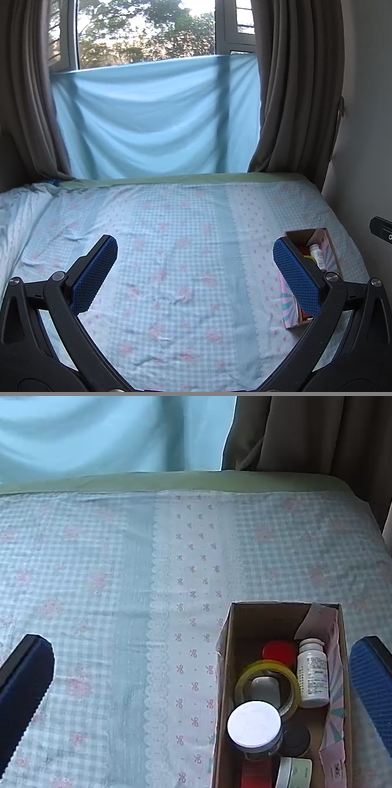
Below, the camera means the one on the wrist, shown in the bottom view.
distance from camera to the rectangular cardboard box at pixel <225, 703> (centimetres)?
46.1 centimetres, roughly.
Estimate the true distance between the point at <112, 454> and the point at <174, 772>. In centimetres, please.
It's about 95.9 centimetres.
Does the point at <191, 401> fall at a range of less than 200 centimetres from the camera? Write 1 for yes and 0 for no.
1
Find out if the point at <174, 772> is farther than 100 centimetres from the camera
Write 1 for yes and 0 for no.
0
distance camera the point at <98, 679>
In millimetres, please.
I'd estimate 582 millimetres.
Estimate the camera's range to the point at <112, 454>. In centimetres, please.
Somewhere near 109.0 centimetres.
